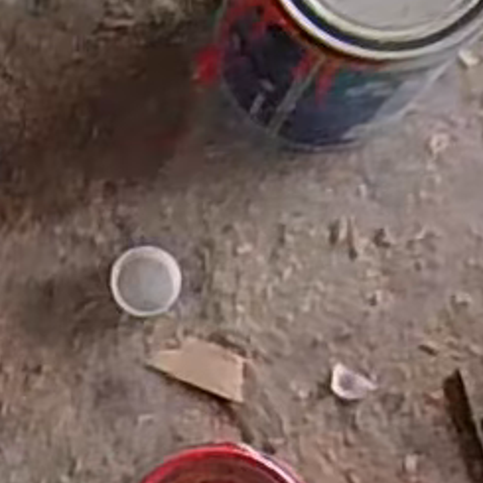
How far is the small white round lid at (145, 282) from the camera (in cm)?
58.6
